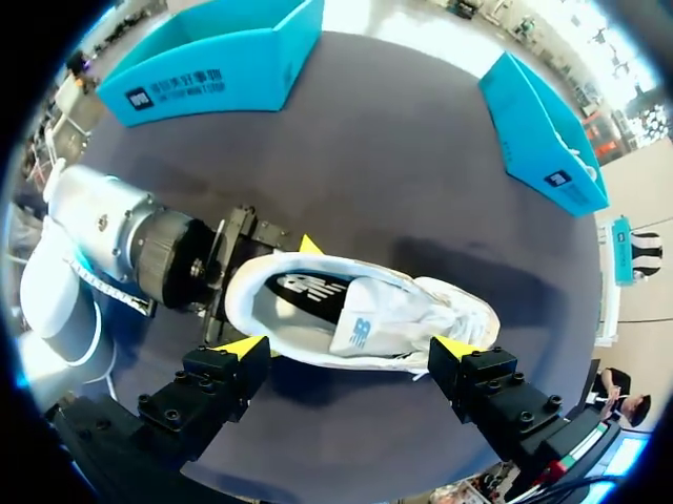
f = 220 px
Prompt: whats closer to the camera the spot at (280, 266) or the spot at (294, 275)
Response: the spot at (280, 266)

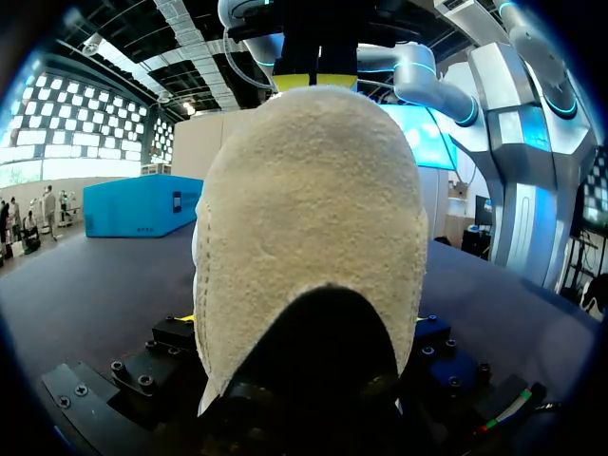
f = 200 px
Prompt: whats closer to the camera the spot at (279, 238) or the spot at (183, 170)
Response: the spot at (279, 238)

